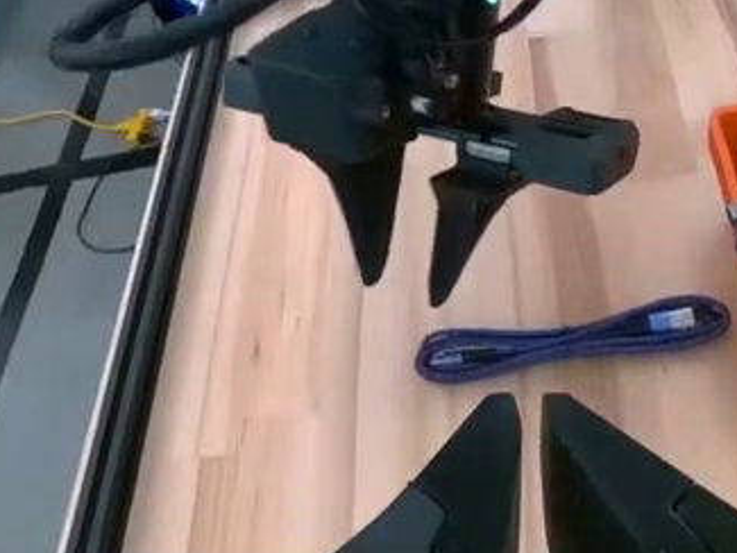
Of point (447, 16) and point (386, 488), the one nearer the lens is point (447, 16).
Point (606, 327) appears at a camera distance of 37 cm.
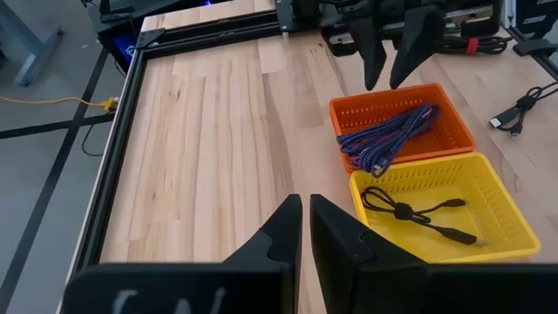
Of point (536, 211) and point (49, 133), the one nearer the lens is point (536, 211).
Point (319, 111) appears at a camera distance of 48 cm.
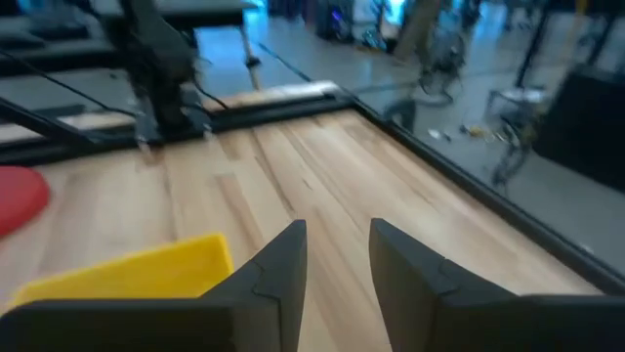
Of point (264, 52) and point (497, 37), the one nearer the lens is point (264, 52).
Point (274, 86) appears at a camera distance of 333 cm.
